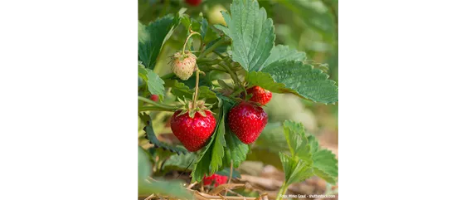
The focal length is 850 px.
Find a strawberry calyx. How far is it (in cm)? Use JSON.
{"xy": [195, 109], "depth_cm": 63.5}
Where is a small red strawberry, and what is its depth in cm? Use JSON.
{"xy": [193, 125], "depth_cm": 63.2}
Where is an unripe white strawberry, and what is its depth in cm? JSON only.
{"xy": [183, 65], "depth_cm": 62.0}
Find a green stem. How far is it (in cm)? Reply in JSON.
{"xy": [157, 104], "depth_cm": 65.8}
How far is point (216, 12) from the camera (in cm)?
87.0
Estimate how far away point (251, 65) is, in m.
0.65
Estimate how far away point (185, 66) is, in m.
0.62
